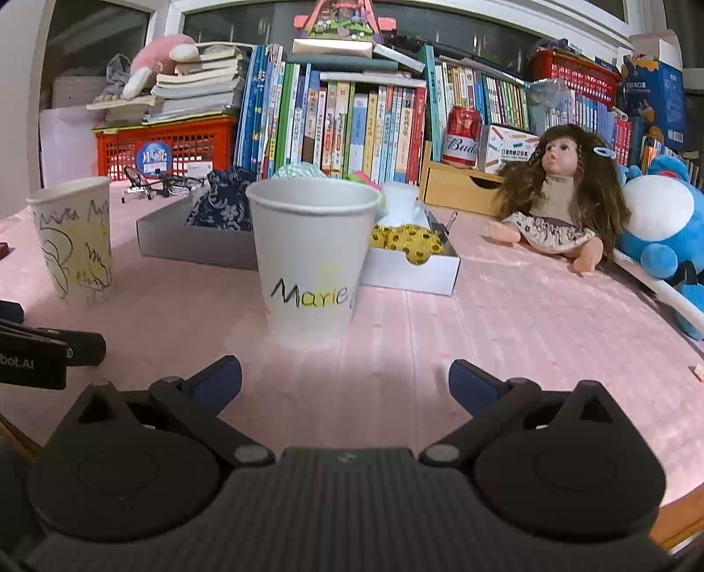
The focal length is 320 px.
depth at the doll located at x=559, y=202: 42cm
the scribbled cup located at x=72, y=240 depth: 17cm
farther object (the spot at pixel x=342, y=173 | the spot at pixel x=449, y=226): The spot at pixel x=342, y=173
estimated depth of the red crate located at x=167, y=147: 57cm
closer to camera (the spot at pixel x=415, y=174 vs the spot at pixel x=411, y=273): The spot at pixel x=411, y=273
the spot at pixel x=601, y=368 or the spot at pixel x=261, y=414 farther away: The spot at pixel x=601, y=368
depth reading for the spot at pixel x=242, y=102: 55cm
